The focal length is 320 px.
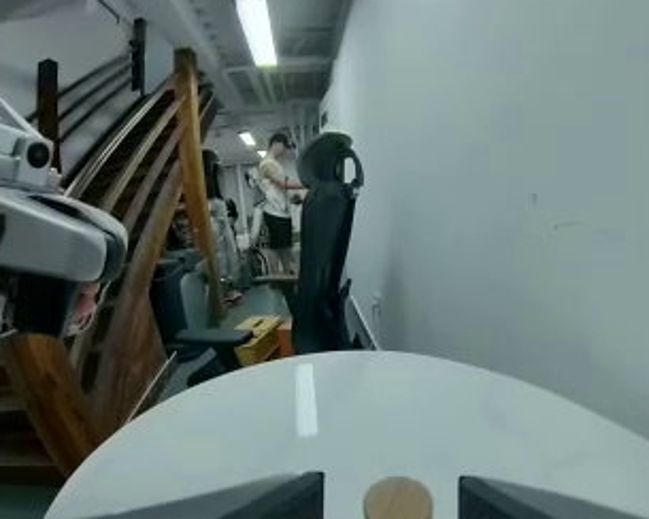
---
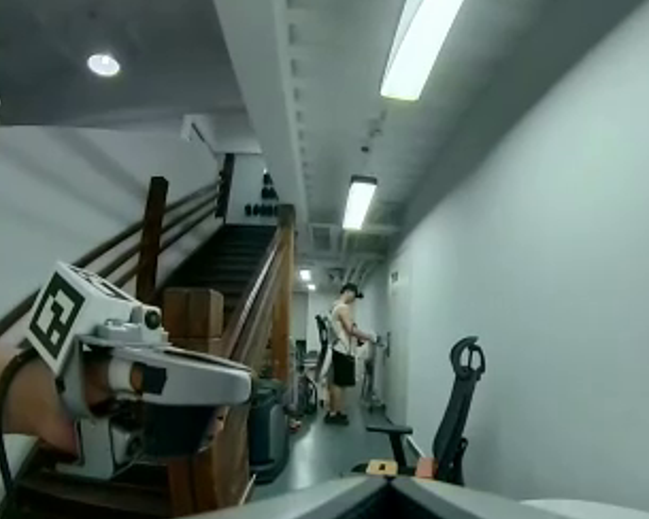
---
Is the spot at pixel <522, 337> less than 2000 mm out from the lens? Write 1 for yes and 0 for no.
1

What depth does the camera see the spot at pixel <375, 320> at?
4250 mm

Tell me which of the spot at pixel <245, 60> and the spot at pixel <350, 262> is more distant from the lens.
the spot at pixel <350, 262>

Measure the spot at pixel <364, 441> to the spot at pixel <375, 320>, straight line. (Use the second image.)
1702 mm

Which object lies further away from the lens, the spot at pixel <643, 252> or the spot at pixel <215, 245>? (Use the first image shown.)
the spot at pixel <215, 245>

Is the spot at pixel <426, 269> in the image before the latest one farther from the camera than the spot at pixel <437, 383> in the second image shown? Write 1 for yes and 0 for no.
0

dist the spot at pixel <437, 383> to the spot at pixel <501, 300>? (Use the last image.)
1064 mm

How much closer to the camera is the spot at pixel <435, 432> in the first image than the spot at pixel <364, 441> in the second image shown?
2669 mm

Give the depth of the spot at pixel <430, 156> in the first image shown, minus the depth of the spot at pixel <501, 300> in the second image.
-554 mm

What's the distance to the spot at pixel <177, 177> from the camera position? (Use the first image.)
2686 mm

